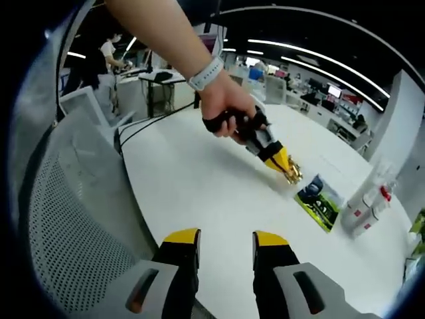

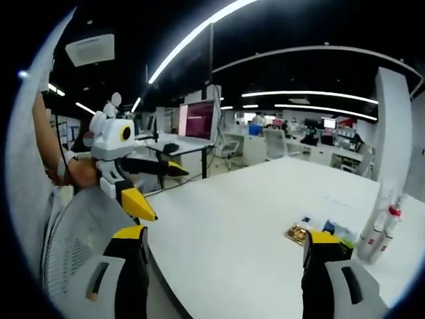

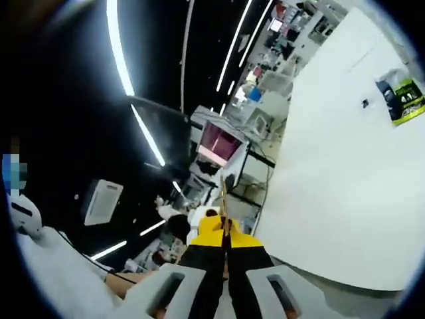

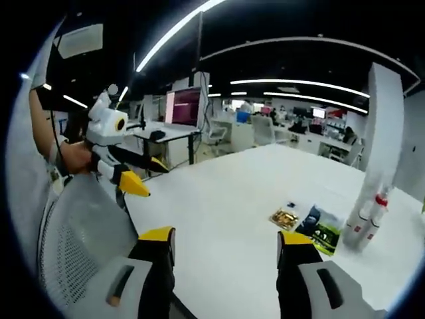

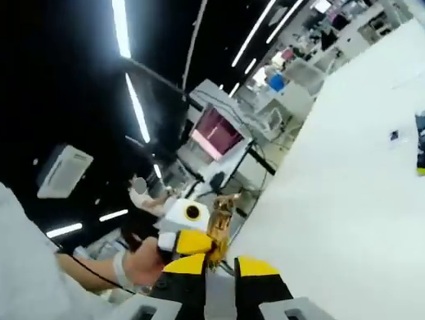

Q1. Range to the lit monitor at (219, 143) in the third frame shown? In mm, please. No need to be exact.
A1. Approx. 774 mm

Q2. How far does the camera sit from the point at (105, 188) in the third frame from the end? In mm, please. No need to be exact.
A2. Approx. 1714 mm

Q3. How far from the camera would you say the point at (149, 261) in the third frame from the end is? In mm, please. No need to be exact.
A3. Approx. 3631 mm

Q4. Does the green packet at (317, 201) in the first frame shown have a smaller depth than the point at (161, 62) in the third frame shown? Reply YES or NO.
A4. YES

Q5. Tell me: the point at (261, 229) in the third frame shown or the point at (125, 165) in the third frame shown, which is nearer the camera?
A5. The point at (261, 229) in the third frame shown

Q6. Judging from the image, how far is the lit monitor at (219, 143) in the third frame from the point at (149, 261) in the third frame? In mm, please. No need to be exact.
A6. Approx. 5178 mm

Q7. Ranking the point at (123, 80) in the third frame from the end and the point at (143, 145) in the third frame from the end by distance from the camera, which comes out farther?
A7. The point at (143, 145) in the third frame from the end

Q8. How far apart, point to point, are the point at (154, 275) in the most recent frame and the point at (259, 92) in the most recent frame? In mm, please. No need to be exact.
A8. Approx. 3419 mm

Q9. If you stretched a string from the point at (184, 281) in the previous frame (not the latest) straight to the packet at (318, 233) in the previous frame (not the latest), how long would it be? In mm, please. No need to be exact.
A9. Approx. 300 mm

